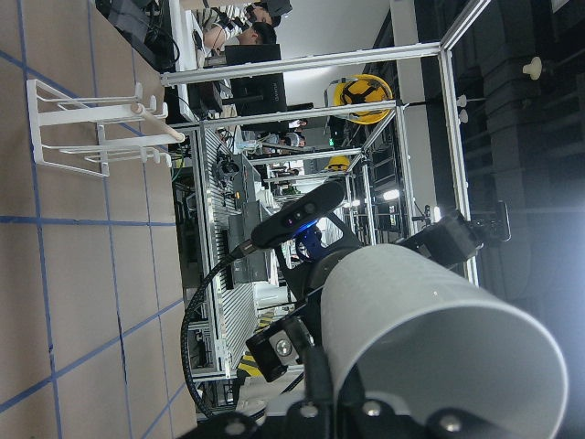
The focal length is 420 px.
**Question:** Along the viewing direction, how far away is the surface at x=48, y=53?
**Answer:** 28.5 inches

**Question:** What's the 3D distance the surface at x=27, y=386 to the surface at x=99, y=87?
**Answer:** 23.9 inches

**Question:** Estimate how far from the lens the surface at x=133, y=422 is.
**Answer:** 35.8 inches

